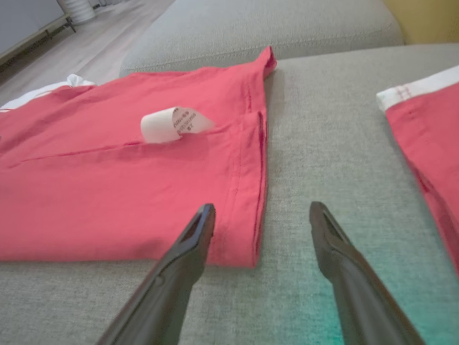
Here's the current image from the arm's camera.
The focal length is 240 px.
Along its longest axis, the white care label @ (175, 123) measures 0.043 m.
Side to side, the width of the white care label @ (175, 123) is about 0.020 m.
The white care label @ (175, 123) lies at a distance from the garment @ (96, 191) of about 0.068 m.
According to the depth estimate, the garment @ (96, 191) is 0.151 m from the camera.
